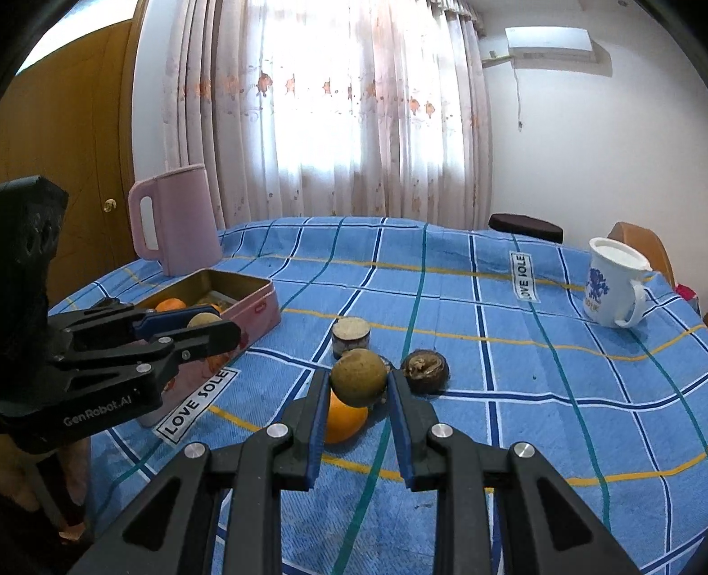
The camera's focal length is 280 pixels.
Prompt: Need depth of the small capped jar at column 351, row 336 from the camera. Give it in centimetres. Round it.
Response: That's 23 centimetres.

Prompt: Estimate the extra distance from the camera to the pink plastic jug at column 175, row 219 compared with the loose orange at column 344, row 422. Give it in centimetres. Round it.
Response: Looks like 29 centimetres.

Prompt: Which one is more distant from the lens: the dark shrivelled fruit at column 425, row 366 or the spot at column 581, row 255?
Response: The spot at column 581, row 255, by depth.

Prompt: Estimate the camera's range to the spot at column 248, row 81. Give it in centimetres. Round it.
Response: Its depth is about 91 centimetres.

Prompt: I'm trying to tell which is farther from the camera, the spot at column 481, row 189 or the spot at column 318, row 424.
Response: Probably the spot at column 481, row 189.

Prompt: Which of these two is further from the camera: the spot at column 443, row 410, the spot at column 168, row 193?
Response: The spot at column 168, row 193 is the farther one.

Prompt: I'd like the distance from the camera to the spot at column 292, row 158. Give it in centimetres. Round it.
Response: Depth: 117 centimetres.

